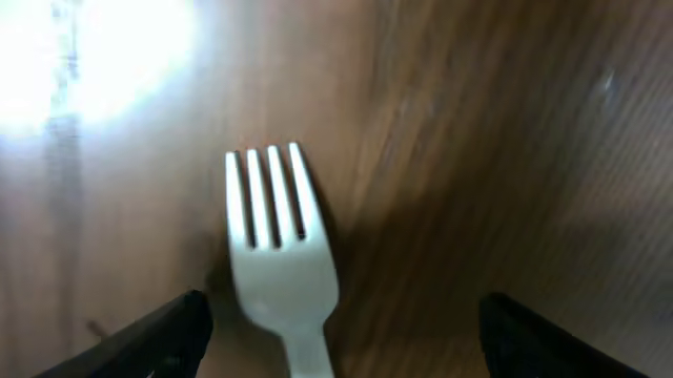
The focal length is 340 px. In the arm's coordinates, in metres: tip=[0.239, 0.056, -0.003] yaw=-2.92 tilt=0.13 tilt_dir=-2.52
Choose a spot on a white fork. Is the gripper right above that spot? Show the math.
White fork: at (280, 267)
Where the gripper would land: (334, 301)
Offset right in the image ≈ -0.016 m
Offset up in the image ≈ 0.013 m
Image right, in the arm's axes = (cos(yaw), sin(yaw)) = (cos(-2.92), sin(-2.92)) = (-0.976, -0.220)
Image up, in the arm's axes = (-sin(yaw), cos(yaw)) = (0.220, -0.976)
Move = offset right × image right + offset up × image up = -0.016 × (-0.976, -0.220) + 0.013 × (0.220, -0.976) = (0.018, -0.009) m
New position = tip + move = (0.239, 0.056) + (0.018, -0.009) = (0.257, 0.047) m
Length of the move = √(0.018² + (-0.009)²) = 0.02012 m
Lined up (within 0.02 m)? 0.02012 ≥ 0.02, so no
